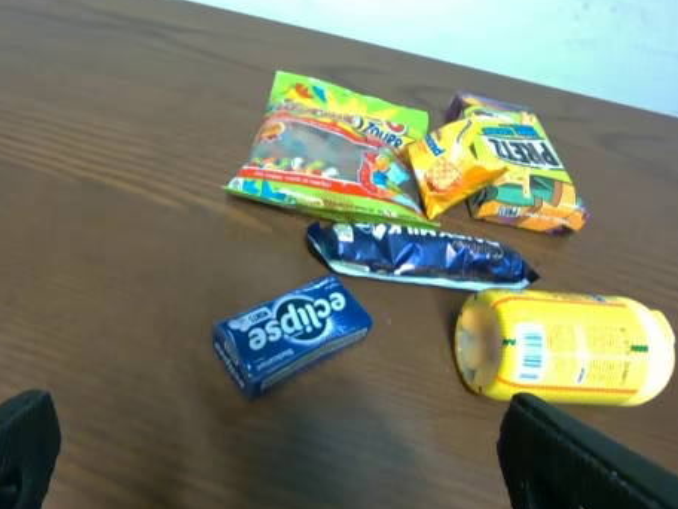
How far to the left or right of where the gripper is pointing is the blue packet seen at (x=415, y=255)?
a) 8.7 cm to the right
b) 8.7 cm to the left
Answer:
a
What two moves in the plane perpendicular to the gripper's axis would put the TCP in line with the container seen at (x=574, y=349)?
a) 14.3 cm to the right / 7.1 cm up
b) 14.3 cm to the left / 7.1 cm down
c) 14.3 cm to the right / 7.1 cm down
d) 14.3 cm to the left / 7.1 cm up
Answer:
c
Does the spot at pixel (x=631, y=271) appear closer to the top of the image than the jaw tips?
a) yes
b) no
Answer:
a
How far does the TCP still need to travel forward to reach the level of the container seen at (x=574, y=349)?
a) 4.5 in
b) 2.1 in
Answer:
a
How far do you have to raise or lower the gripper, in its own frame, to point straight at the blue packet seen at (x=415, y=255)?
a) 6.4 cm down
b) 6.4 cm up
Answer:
a
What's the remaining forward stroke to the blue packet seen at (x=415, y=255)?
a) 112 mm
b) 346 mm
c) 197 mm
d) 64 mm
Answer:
c
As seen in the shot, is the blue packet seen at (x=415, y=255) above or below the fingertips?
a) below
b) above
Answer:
b
